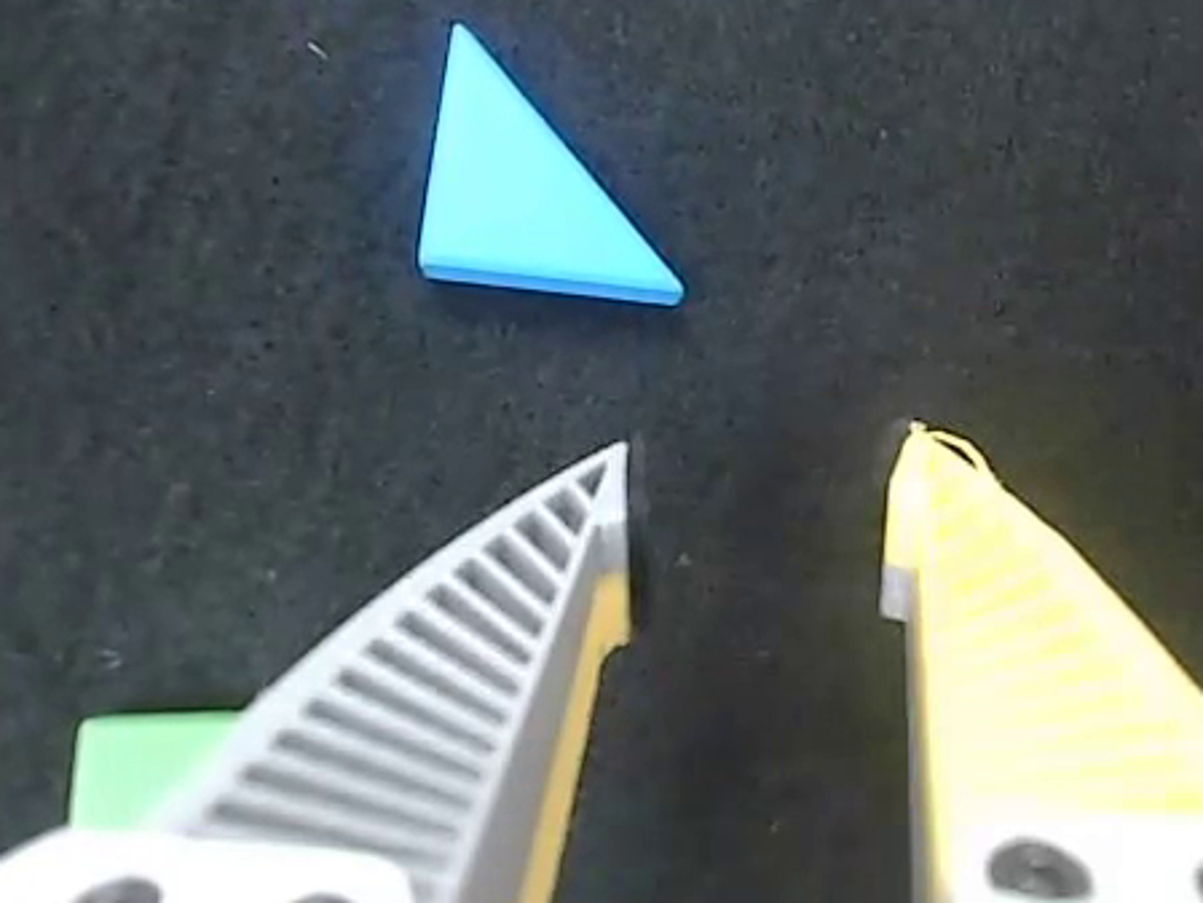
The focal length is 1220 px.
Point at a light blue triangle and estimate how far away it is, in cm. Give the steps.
Position in the image: (526, 191)
Edge pixels: (429, 278), (575, 156)
Size in pixels = √((575 − 429)² + (278 − 156)²) = 190 px
Real size ≈ 2.5 cm
Depth = focal length × real size / size in pixels = 1220 × 2.5 / 190 = 16.1 cm
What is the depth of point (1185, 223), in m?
0.178
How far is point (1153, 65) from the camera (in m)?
0.184
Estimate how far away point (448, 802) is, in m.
0.083
